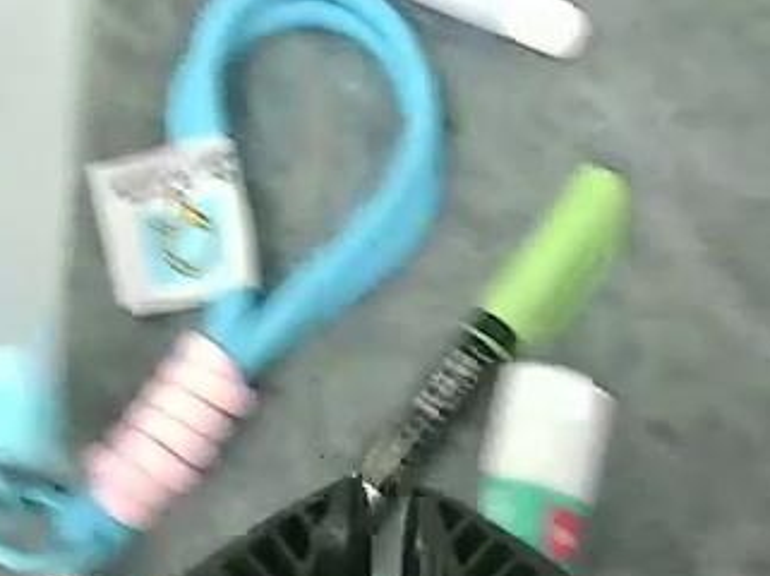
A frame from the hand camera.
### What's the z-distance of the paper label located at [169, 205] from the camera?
21.5 cm

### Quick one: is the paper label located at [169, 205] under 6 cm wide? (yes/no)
yes

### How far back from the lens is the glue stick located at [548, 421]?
20.3 cm

